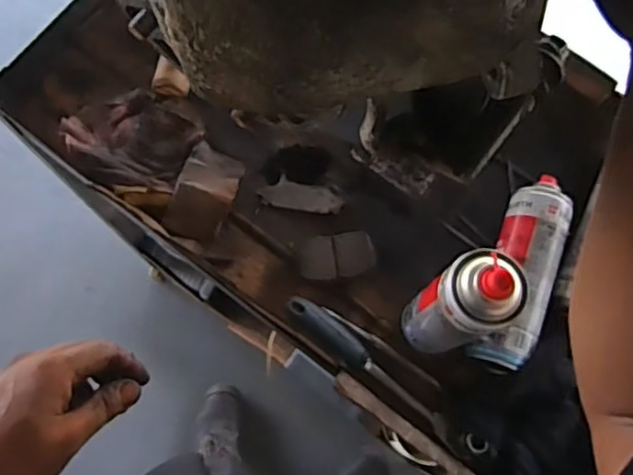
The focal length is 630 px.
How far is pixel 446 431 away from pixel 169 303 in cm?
90.3

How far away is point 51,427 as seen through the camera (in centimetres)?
37.8

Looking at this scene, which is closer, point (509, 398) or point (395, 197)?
point (509, 398)

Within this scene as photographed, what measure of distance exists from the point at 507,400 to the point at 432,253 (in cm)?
17.0

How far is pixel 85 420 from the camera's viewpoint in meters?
0.401

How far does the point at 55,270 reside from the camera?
150.8cm

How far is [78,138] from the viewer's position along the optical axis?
0.712m

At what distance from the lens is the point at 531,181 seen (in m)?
0.719

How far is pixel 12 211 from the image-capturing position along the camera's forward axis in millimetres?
1527

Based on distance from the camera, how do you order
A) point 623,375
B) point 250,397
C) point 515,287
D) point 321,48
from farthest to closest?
1. point 250,397
2. point 515,287
3. point 623,375
4. point 321,48

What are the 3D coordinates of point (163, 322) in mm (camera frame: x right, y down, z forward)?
(-345, 193, 1416)

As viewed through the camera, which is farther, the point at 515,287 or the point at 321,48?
the point at 515,287

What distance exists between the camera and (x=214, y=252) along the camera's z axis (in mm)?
711

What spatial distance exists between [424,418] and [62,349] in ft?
1.257

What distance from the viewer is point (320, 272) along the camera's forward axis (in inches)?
26.87

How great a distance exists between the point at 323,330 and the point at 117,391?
0.279m

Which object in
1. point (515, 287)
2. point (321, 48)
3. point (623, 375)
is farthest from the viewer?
point (515, 287)

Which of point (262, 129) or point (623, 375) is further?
point (262, 129)

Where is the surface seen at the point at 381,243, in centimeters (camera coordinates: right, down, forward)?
(7.3, 0.7, 71.1)

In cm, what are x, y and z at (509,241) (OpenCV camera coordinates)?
(20.4, 0.4, 67.9)

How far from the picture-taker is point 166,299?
1.423 m

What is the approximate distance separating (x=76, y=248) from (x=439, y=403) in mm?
1112

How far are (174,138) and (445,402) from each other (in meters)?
0.421
